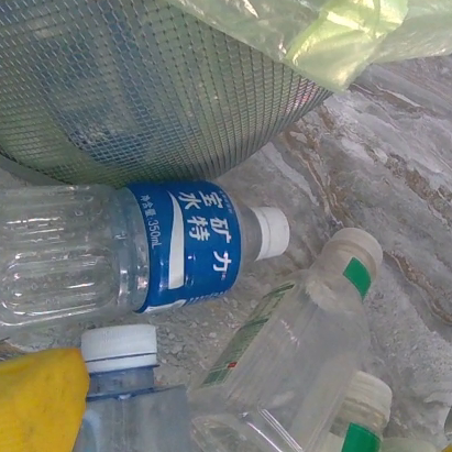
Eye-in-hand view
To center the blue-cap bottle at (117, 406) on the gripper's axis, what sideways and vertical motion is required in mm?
left 71 millimetres and down 73 millimetres
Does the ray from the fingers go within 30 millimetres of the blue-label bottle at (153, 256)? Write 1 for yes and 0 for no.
0
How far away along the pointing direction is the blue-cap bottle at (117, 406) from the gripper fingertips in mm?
50 millimetres
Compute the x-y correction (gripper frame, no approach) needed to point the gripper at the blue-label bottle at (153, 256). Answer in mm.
left 60 millimetres and down 26 millimetres
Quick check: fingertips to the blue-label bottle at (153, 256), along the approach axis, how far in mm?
87 millimetres
